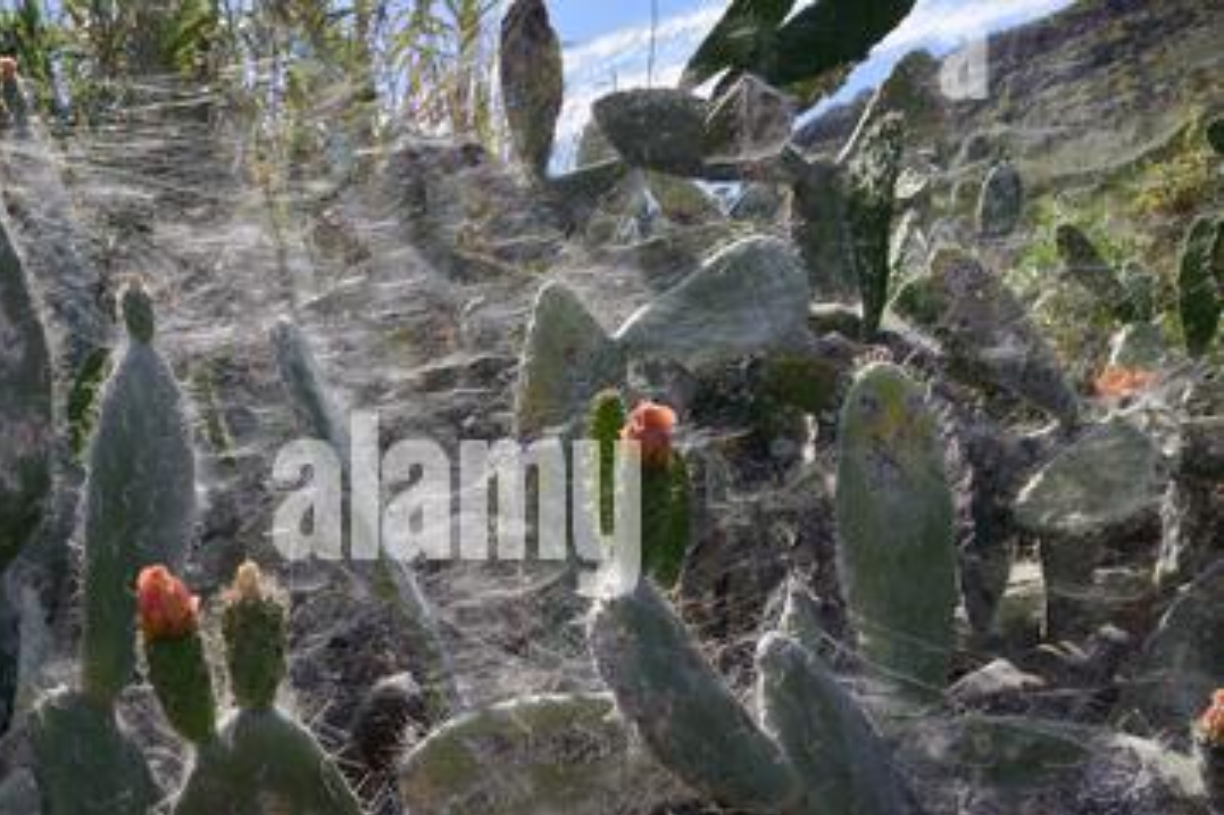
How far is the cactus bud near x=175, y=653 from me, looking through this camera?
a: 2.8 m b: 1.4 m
b
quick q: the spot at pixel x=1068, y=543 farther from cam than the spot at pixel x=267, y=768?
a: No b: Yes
b
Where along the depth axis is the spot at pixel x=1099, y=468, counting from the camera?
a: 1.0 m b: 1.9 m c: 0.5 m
b
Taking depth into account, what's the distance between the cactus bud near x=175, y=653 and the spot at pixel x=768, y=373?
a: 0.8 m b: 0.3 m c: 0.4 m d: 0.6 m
a
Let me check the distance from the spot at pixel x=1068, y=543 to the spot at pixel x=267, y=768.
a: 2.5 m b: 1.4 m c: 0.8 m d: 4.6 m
c
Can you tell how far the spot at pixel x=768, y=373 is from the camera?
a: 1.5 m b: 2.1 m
b
